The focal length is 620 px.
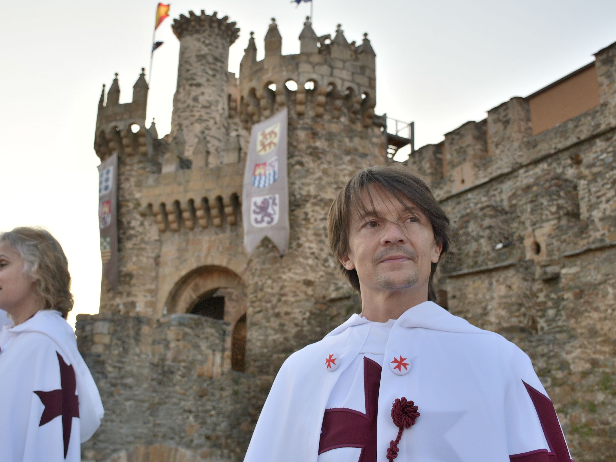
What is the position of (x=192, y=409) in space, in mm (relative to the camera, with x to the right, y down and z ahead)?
(-1609, 2491, 8549)

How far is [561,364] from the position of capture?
8.50 meters

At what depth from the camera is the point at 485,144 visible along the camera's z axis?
19.8 m

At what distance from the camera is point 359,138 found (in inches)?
530

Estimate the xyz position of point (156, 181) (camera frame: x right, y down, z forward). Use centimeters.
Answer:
(-372, -121, 1499)

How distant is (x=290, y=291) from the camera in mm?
11985

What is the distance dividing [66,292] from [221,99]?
15949 mm

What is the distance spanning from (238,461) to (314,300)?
3.83m

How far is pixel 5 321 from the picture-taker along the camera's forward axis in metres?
3.71

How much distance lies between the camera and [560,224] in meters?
10.5

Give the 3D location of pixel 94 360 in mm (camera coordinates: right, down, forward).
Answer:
(-2723, 1655, 7809)

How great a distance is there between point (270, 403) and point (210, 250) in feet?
40.7

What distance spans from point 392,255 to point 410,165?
19928 millimetres

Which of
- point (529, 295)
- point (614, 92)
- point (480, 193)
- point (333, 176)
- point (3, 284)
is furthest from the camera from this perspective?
point (480, 193)

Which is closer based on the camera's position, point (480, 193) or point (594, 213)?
point (594, 213)

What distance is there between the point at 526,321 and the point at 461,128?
1103 cm

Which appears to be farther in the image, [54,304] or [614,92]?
[614,92]

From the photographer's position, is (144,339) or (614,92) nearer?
(144,339)

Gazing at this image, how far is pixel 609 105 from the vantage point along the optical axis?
15696mm

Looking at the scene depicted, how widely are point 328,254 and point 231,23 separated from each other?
1053 centimetres

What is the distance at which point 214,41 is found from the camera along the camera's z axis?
19287 millimetres

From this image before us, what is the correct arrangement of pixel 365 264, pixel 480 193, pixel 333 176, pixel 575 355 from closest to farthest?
pixel 365 264 → pixel 575 355 → pixel 333 176 → pixel 480 193

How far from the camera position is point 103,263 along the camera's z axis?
594 inches
